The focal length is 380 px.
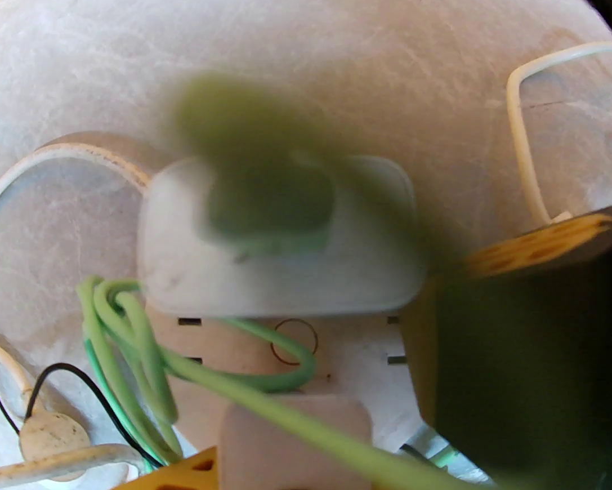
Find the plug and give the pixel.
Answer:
[269, 201]

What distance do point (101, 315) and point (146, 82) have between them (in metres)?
0.121

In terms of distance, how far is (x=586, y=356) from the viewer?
42mm

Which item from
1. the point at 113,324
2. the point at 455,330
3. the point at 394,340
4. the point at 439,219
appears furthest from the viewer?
the point at 439,219

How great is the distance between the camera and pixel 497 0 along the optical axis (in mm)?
162

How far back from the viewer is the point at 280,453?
0.194 feet

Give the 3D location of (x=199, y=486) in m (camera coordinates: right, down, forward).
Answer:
(-0.021, 0.048, 0.062)

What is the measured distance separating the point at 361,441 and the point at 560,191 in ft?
0.503

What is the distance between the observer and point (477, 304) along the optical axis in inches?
2.49

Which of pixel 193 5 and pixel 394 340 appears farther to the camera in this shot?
pixel 193 5

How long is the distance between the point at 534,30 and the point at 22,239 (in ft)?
1.005

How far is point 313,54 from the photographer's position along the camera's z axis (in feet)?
0.519

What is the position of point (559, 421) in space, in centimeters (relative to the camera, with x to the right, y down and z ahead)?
(4.3, 2.8, 4.6)

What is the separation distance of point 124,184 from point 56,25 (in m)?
0.150

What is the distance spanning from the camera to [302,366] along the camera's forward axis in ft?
0.393

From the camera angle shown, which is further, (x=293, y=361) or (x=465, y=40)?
(x=465, y=40)

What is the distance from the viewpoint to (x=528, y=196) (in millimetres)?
147

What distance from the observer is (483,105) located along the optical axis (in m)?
0.153
